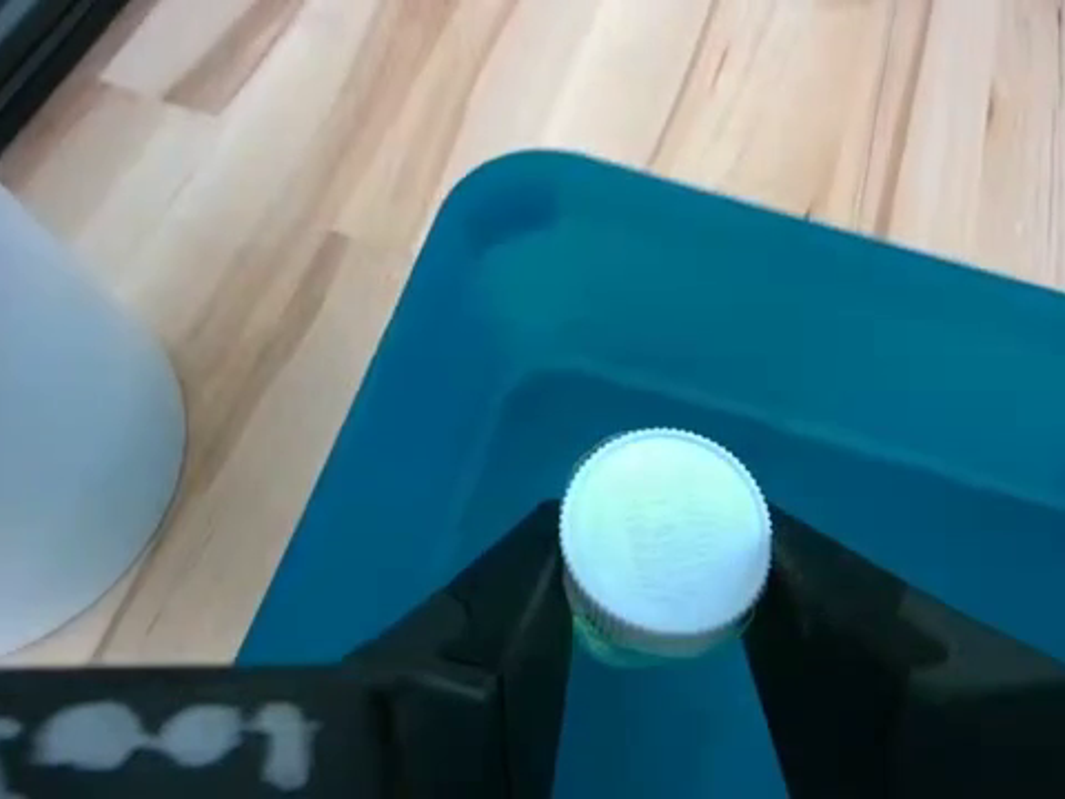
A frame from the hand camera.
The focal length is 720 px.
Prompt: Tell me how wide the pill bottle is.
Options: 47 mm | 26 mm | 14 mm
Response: 26 mm

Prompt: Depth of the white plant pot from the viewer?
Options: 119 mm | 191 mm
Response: 119 mm

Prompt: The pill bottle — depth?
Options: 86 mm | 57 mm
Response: 86 mm

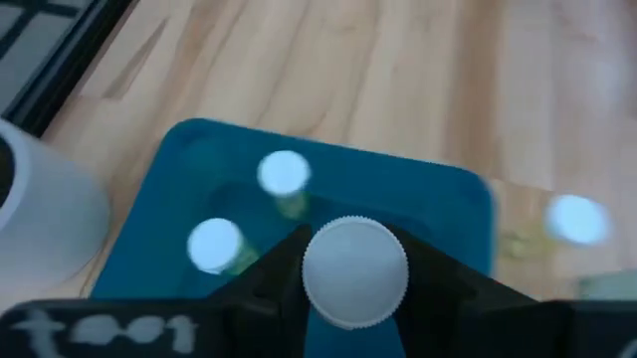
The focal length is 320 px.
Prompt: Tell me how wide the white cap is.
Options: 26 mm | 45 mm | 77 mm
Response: 26 mm

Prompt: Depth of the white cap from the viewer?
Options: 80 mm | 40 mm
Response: 80 mm

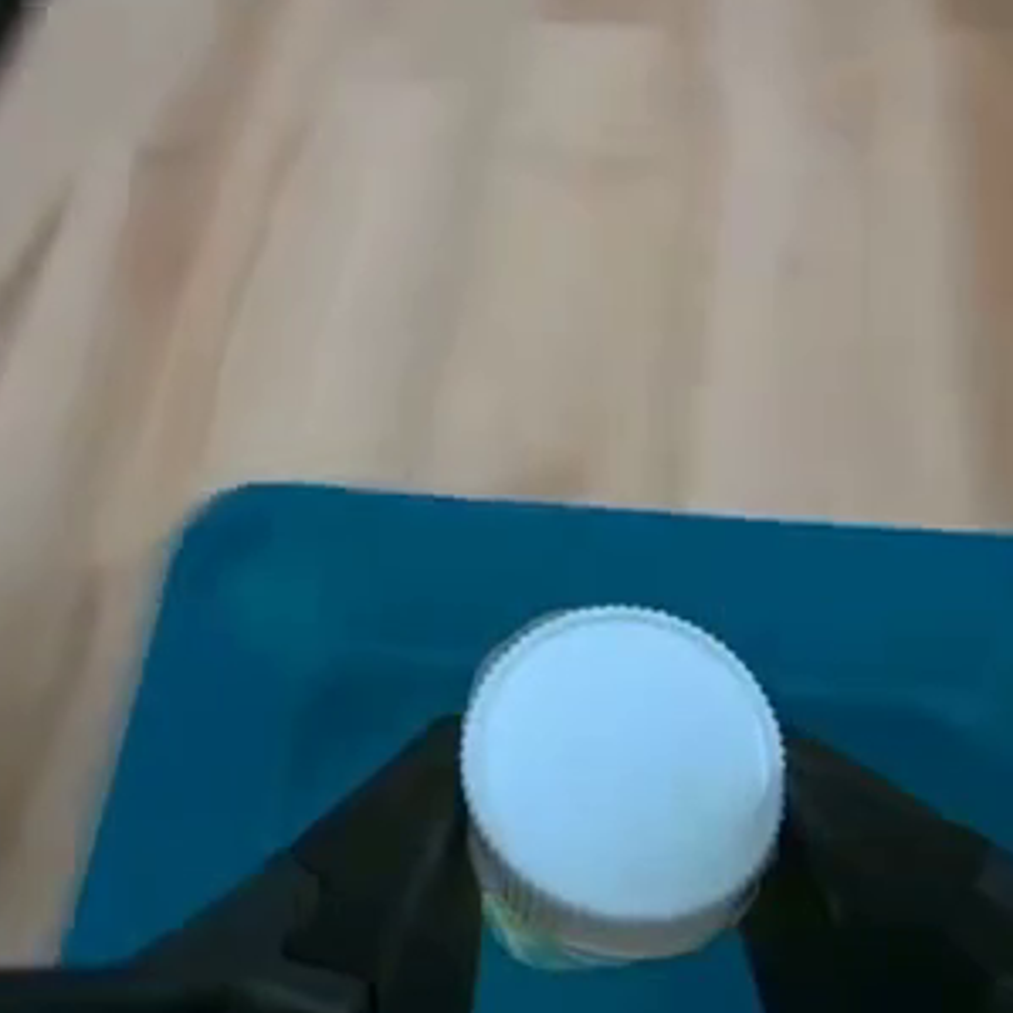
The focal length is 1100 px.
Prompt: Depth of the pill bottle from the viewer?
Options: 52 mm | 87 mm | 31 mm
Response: 87 mm

